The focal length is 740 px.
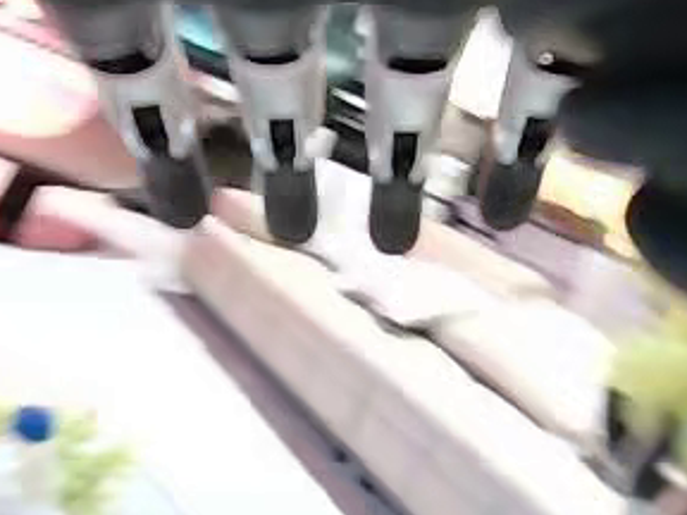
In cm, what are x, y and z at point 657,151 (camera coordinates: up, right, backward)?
(0.8, 2.4, -5.9)

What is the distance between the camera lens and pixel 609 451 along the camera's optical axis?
0.256 meters

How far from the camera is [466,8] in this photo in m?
0.081

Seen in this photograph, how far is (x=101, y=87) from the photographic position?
0.515ft

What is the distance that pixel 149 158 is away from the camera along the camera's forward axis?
0.172 m

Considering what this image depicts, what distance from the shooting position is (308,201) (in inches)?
7.69

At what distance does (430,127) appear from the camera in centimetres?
17.9

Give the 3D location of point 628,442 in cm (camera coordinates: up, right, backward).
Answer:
(-6.3, 9.6, -24.7)

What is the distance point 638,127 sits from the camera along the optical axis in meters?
0.060

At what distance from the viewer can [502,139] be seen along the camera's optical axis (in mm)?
181

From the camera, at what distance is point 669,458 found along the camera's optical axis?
24.4 centimetres
